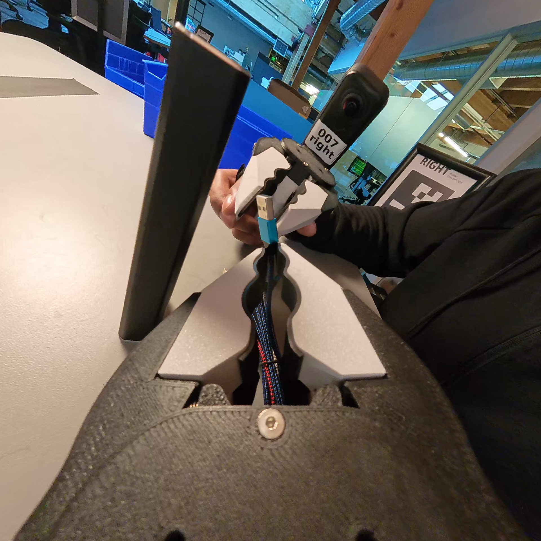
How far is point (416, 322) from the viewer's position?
1.084 ft

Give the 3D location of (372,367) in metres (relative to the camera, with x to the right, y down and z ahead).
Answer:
(0.030, 0.028, 0.066)

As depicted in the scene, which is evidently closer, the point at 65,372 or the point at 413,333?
the point at 65,372

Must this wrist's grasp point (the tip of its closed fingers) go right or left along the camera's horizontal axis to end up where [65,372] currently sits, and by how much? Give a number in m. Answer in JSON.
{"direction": "left", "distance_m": 0.116}

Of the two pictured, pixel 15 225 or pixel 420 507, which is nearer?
pixel 420 507

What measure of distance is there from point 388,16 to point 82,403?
1947mm

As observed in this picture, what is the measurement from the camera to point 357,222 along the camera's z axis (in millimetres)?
391

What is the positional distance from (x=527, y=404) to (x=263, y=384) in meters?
0.242

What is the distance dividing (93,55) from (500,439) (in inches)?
91.32

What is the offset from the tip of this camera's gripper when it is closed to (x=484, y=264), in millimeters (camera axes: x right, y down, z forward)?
(270, 8, 134)

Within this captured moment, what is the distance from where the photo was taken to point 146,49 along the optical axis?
9.620 feet

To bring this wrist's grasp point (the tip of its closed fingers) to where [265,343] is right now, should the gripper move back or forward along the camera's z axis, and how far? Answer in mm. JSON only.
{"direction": "forward", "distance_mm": 34}

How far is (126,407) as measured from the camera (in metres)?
0.057

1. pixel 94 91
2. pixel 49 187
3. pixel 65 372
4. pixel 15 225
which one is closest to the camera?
pixel 65 372

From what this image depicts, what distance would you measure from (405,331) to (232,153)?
42.0 cm

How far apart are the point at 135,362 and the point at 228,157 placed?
43.5 cm

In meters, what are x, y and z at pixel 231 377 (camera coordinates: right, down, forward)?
(-0.012, 0.033, 0.070)

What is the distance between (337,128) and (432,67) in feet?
17.279

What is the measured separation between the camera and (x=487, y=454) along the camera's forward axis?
8.52 inches

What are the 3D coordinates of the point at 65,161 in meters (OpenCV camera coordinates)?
(-0.231, -0.123, 0.255)

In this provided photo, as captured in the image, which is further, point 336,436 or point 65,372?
point 65,372

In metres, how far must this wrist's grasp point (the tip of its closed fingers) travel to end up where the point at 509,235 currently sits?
0.321

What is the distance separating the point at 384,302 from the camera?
0.419 m

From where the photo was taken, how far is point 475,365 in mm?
247

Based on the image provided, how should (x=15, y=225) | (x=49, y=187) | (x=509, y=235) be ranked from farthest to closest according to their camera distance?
(x=509, y=235), (x=49, y=187), (x=15, y=225)

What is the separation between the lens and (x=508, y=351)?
8.93 inches

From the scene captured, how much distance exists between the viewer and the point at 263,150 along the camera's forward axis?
0.195 meters
